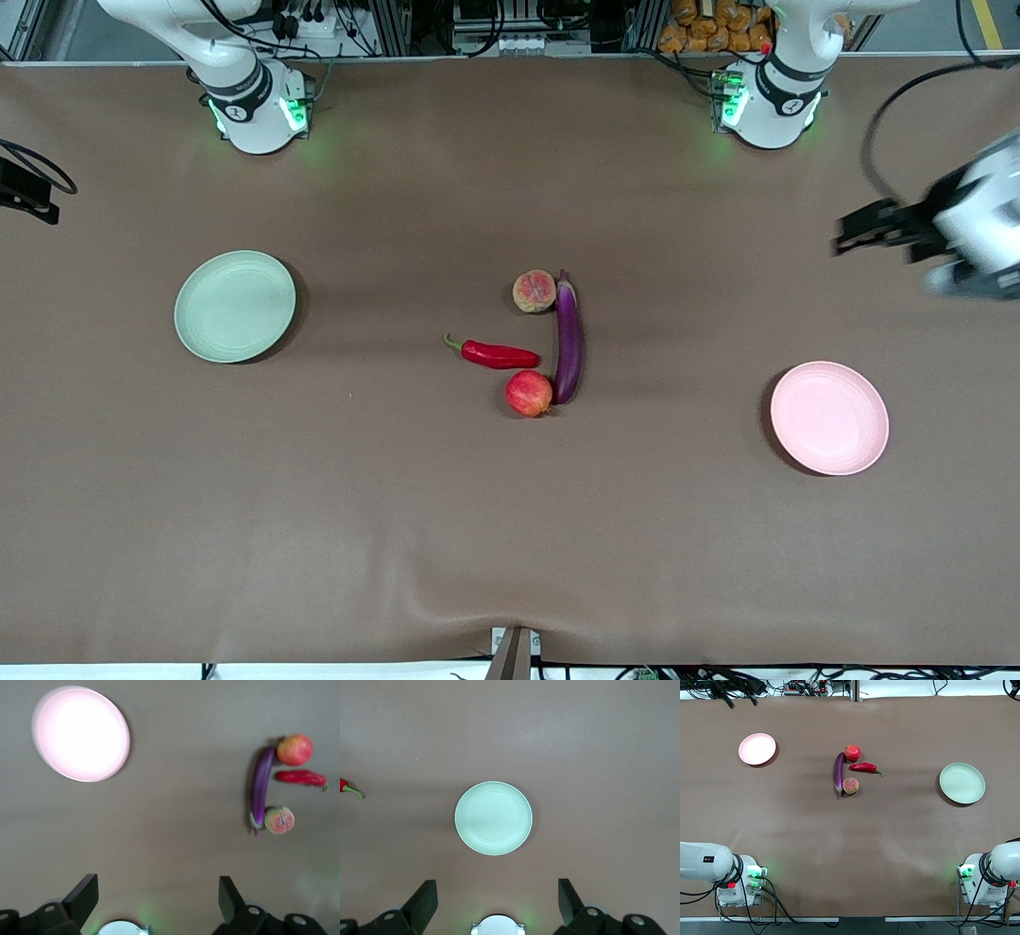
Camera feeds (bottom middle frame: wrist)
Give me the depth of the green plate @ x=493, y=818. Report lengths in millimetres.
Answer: The depth is 612mm.
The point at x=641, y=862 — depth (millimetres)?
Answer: It's 660mm away.
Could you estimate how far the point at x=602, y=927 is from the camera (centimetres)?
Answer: Roughly 9.5cm from the viewpoint.
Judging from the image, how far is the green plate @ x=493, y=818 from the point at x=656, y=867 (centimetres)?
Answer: My estimate is 55.4cm.
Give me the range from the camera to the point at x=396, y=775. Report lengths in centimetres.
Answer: It's about 58.4cm away.
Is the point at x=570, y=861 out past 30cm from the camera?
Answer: yes
